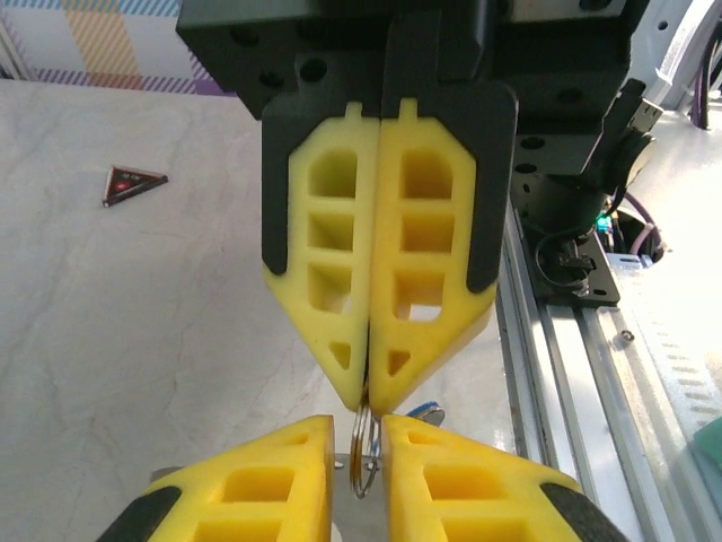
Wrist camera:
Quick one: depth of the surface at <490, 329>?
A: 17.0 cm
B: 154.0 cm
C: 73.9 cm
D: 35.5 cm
D: 35.5 cm
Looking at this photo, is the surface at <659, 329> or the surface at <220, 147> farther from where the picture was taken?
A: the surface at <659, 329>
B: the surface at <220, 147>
B: the surface at <220, 147>
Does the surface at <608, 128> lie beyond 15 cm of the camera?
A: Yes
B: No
A: Yes
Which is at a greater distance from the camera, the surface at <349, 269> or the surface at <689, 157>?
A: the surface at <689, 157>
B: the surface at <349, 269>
A: the surface at <689, 157>
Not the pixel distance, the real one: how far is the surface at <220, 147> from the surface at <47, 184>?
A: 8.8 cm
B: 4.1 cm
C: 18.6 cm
C: 18.6 cm
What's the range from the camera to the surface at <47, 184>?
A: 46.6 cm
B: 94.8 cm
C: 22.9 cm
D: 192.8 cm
A: 46.6 cm
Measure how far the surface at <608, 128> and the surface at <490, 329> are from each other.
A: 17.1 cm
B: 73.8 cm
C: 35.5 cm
A: 17.1 cm
